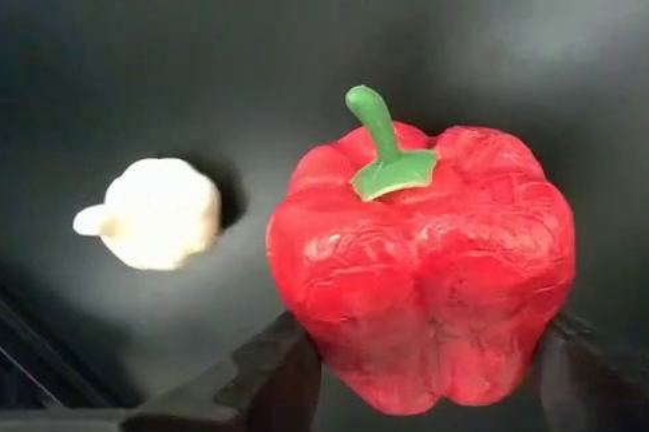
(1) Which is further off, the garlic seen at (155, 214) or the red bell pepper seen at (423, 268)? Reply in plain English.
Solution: The garlic is the more distant one.
